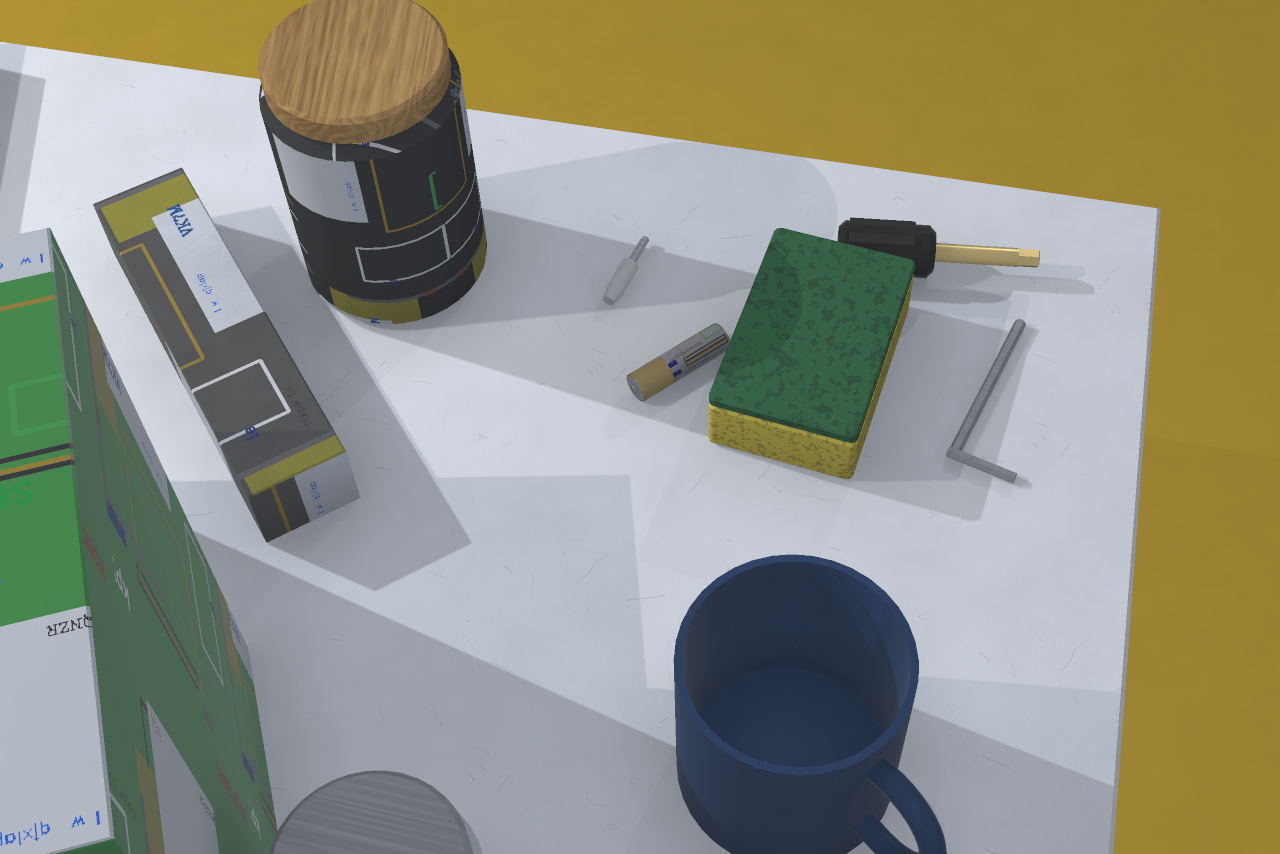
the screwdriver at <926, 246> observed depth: 81.0 cm.
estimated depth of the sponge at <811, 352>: 76.3 cm.
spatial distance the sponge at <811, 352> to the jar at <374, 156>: 20.7 cm.
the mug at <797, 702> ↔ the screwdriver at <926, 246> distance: 23.4 cm.
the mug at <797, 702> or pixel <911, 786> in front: Pixel <911, 786>.
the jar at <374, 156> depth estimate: 72.5 cm.
